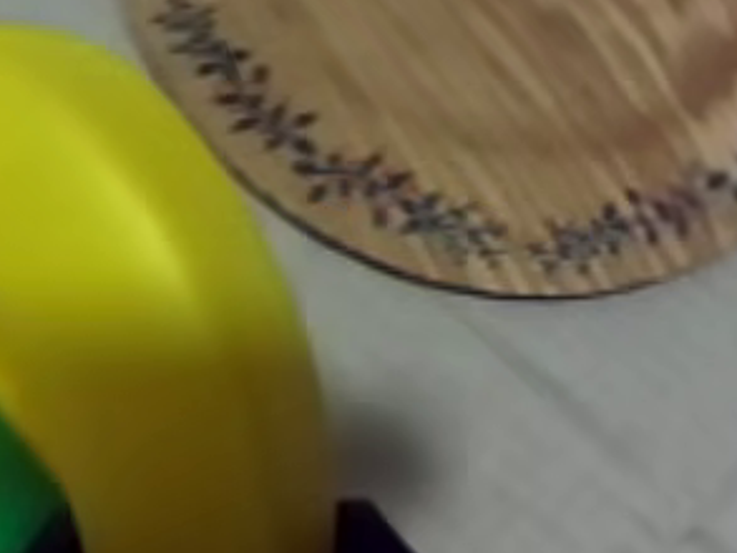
the spot at (695, 61)–the spot at (544, 290) distance (centimetres) ... 10.1
the spot at (232, 124)–the spot at (333, 227) distance (centimetres) ... 5.2
the spot at (665, 383)–the spot at (454, 395) distance (centimetres) ... 8.1
lens-to-spot at (645, 31) distance (centimetres) ... 33.9
the spot at (454, 395) depth (centimetres) ... 36.1
the spot at (665, 383) z-depth (centimetres) ... 35.2
